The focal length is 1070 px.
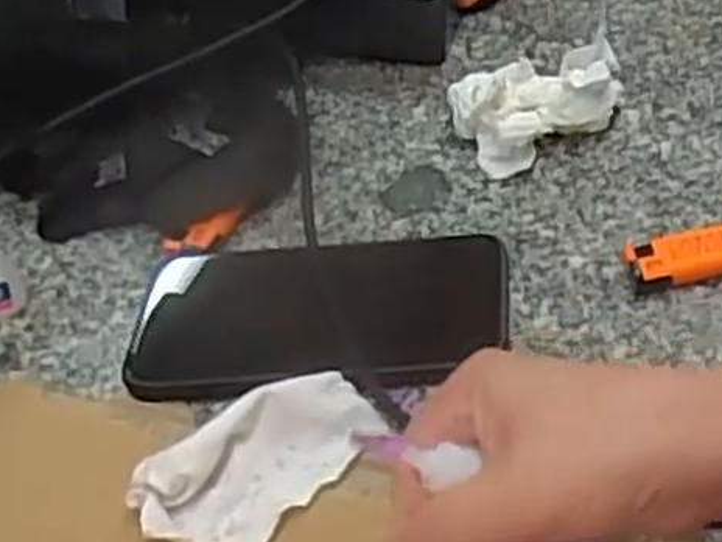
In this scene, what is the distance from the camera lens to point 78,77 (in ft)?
1.866

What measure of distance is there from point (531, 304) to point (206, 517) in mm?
162

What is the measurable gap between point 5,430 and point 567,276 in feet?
0.814

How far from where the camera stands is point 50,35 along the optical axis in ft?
1.794

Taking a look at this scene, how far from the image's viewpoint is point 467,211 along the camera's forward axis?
1.731 ft

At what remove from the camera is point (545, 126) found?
535 millimetres

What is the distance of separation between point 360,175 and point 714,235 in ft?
0.627

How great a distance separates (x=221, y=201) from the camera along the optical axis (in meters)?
0.569

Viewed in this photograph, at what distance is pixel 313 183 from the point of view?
56.7 cm

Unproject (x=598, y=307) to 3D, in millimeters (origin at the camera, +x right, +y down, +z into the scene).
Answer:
(106, 16, 466)

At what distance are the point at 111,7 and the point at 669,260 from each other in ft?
1.112

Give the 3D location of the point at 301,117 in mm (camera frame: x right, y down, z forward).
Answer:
(-31, -86, 603)

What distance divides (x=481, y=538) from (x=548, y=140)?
0.910 ft

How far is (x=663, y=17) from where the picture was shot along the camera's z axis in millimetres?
615

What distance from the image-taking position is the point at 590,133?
0.542m

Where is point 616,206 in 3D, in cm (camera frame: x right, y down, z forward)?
(12.5, -3.1, 50.9)

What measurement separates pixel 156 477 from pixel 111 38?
0.241 meters

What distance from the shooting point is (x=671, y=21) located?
612 mm
